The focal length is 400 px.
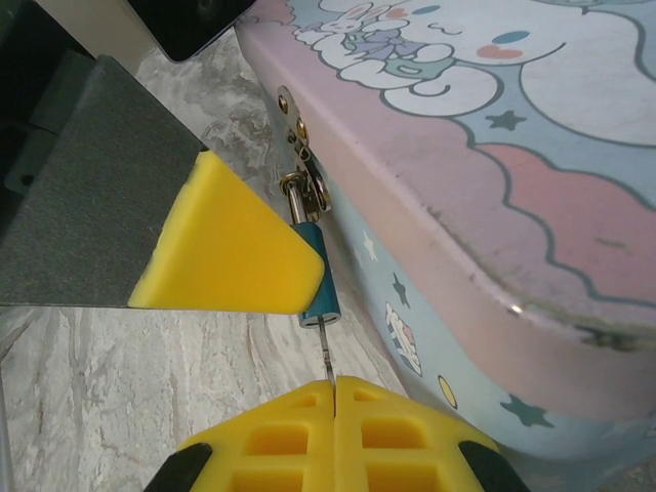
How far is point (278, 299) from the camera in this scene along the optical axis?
3.63 inches

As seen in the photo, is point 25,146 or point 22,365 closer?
point 25,146

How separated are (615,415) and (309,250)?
0.064 m

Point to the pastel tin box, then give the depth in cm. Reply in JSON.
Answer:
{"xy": [492, 195], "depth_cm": 5.1}

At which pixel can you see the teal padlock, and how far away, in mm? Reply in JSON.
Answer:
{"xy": [327, 297], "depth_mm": 100}

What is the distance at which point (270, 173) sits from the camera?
0.935 feet

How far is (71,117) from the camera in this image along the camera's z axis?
83 millimetres

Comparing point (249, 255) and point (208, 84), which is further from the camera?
point (208, 84)

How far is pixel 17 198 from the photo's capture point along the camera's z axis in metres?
0.086

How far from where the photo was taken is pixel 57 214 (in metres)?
0.081

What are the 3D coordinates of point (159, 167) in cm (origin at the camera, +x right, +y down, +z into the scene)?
(-3.5, -1.6, 8.2)

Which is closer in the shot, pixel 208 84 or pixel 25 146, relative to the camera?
pixel 25 146

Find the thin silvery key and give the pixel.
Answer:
[326, 354]

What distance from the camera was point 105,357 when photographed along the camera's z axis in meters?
0.279

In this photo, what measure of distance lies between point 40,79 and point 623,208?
0.115 meters

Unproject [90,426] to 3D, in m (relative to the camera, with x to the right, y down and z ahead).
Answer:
(-0.153, 0.115, 0.253)

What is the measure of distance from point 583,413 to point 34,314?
1.412 ft

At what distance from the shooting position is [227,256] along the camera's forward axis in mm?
85

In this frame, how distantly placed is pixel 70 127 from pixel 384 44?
72 millimetres

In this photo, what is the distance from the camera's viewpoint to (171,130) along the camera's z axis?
83mm
